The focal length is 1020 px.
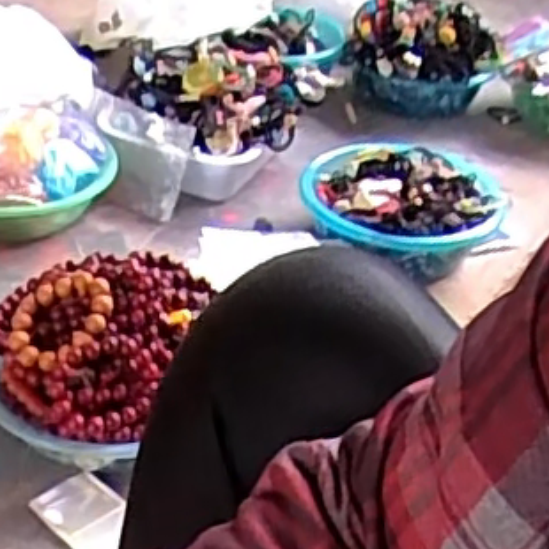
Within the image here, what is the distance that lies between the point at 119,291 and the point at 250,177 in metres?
0.46

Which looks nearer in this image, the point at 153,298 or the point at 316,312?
the point at 316,312

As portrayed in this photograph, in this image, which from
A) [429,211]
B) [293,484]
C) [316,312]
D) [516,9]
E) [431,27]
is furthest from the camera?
[516,9]

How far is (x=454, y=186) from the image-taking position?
118.4cm

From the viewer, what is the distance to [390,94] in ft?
4.85

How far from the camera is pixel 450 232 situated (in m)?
1.13

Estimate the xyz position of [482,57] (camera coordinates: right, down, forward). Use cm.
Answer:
(28.9, -30.3, 149.2)

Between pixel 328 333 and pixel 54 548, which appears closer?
pixel 328 333

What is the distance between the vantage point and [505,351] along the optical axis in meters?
0.31

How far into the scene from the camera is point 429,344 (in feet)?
1.57

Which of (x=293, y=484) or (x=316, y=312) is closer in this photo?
(x=293, y=484)

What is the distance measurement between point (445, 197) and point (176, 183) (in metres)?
0.31

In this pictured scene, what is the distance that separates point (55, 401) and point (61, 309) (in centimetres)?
8.6

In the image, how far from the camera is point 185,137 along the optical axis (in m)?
1.22

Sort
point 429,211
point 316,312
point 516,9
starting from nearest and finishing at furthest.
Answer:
point 316,312 → point 429,211 → point 516,9

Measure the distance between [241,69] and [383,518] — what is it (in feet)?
3.29

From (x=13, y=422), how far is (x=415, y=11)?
2.923ft

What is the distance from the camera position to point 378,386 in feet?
1.58

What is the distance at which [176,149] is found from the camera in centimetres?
121.9

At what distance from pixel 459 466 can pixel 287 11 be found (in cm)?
135.8

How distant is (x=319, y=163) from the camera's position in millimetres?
1228

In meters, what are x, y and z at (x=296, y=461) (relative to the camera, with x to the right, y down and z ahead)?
(0.009, 0.073, 0.397)

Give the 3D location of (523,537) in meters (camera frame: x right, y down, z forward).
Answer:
(0.072, 0.076, 0.299)
